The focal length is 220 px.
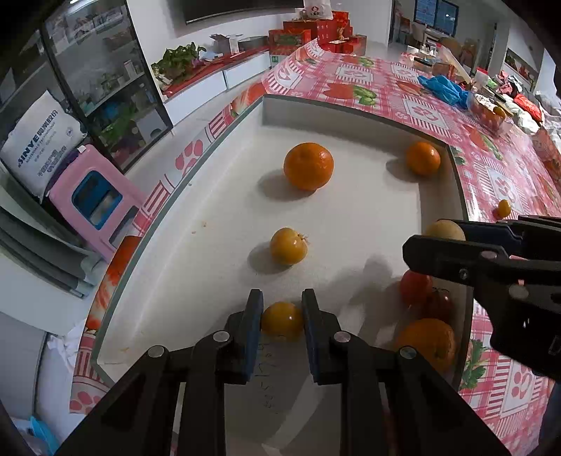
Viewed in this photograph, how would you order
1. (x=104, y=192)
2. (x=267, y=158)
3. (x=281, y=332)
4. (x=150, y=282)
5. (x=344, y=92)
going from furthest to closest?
(x=104, y=192) > (x=344, y=92) > (x=267, y=158) > (x=150, y=282) > (x=281, y=332)

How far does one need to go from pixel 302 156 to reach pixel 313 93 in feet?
0.69

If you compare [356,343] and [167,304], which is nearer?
[356,343]

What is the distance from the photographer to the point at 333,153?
0.20 meters

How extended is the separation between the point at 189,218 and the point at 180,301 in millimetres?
65

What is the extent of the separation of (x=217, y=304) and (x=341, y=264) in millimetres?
87

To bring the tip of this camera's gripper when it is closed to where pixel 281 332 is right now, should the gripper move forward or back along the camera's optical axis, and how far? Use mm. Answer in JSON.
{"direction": "back", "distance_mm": 25}

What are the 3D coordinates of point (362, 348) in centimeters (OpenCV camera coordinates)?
(3.0, 4.1, 7.0)

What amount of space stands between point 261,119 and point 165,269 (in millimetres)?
185

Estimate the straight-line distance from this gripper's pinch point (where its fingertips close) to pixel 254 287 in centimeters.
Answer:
2.0

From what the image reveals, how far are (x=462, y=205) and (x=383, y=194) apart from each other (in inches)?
2.85

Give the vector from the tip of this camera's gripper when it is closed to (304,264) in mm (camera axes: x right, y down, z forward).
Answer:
(15, -19, 14)

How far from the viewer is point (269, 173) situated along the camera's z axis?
0.19 m

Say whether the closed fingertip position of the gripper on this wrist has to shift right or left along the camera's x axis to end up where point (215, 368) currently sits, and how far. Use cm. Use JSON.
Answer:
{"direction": "left", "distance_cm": 2.3}

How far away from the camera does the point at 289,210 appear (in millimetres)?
166

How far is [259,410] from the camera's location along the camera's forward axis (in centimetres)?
10.0

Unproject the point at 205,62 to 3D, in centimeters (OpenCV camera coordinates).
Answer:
(-60.2, -138.7, 118.5)

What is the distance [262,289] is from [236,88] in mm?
1858

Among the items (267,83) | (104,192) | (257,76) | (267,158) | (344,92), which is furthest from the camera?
(257,76)

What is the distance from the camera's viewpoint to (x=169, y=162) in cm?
105.1

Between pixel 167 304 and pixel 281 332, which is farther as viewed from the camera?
pixel 167 304

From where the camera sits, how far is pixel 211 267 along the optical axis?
146 millimetres

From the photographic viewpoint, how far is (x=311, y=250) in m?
0.15

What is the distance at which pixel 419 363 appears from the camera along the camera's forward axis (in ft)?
0.19

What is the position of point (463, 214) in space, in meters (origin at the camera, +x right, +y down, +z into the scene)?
(0.140, -0.020, 0.124)

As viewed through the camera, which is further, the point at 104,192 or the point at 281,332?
the point at 104,192

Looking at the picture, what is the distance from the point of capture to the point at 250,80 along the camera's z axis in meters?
1.48
